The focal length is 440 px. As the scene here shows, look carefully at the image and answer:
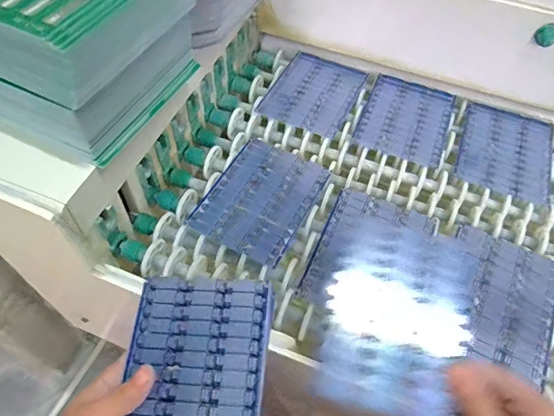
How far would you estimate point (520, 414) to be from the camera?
29.1cm

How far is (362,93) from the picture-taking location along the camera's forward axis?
1.936 feet

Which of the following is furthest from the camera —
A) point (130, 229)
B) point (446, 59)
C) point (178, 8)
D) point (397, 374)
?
point (446, 59)

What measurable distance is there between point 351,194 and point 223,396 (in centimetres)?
25.8

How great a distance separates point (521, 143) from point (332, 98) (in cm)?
24.1

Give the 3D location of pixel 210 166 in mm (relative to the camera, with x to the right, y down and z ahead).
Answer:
(-80, -50, 528)

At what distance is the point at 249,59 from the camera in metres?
0.646

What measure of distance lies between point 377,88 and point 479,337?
13.38 inches

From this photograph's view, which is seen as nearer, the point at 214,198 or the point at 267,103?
the point at 214,198

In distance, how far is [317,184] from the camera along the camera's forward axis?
0.494 m

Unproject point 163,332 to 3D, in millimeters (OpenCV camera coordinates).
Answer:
(-92, 101, 354)

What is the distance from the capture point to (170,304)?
1.192 ft

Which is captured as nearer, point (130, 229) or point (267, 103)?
point (130, 229)

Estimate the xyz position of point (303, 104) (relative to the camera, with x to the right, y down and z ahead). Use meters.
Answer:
(0.034, -0.134, 0.572)

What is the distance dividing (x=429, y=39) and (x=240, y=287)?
483 mm

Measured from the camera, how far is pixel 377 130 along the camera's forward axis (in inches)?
21.53

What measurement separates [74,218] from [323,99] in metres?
0.345

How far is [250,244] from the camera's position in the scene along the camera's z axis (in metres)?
0.449

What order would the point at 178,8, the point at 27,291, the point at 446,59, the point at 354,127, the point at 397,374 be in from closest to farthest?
1. the point at 397,374
2. the point at 178,8
3. the point at 354,127
4. the point at 446,59
5. the point at 27,291

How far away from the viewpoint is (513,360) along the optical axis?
1.287ft

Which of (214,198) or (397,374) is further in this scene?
(214,198)

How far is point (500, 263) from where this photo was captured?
0.446 meters

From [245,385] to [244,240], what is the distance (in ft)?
0.524
